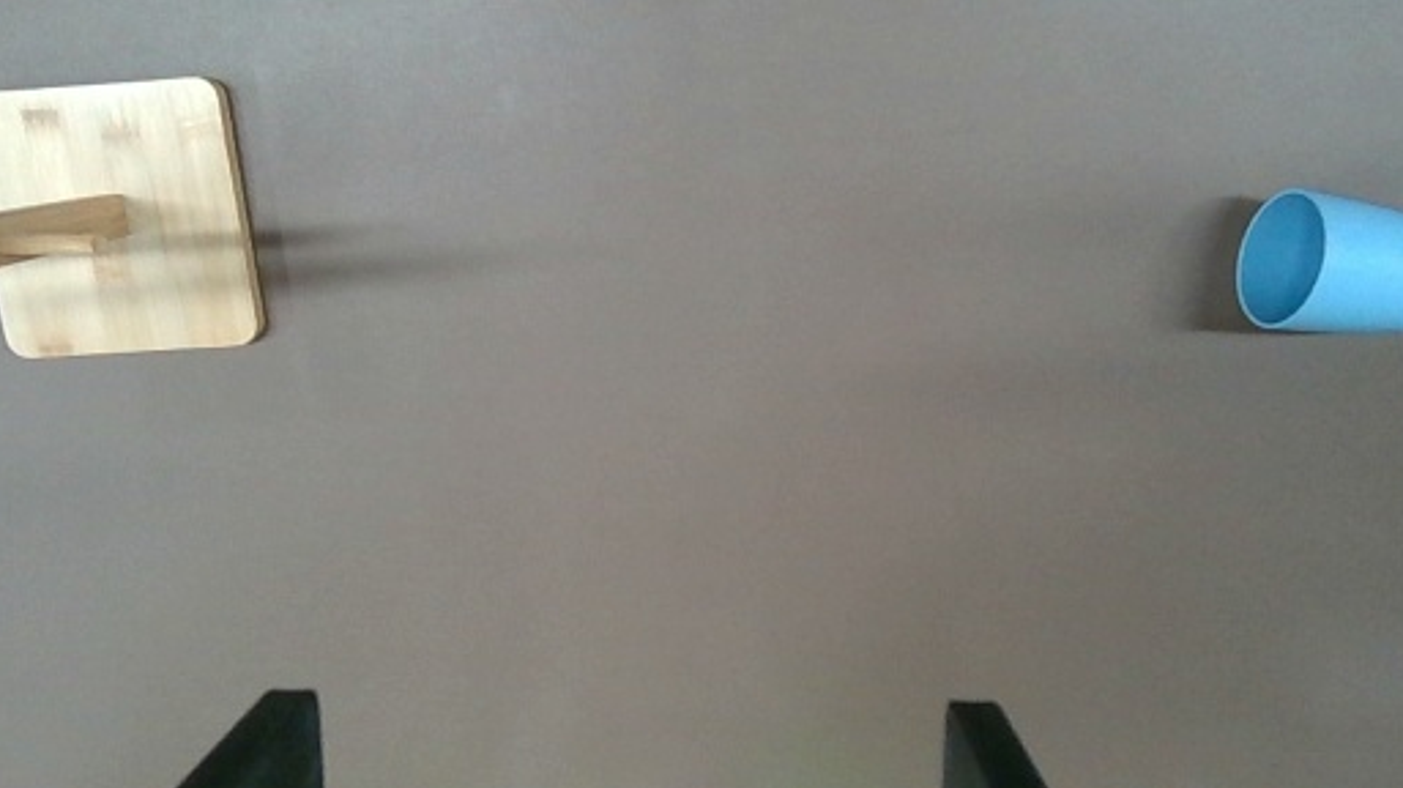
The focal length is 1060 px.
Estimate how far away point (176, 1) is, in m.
0.61
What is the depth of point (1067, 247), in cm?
63.4
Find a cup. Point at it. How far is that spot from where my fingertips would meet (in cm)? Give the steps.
Where the fingertips would meet: pixel (634, 760), depth ≈ 16.4 cm
Cup: pixel (1363, 264), depth ≈ 56.3 cm
Forward = object depth - fingertip depth = 56.3 - 16.4 = 39.9 cm
Right of the fingertips ≈ 36.5 cm
Down from the fingertips ≈ -11.3 cm
Total distance = √(forward² + right² + down²) = √(39.9² + 36.5² + (-11.3)²) = 55.2 cm
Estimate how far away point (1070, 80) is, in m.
0.61
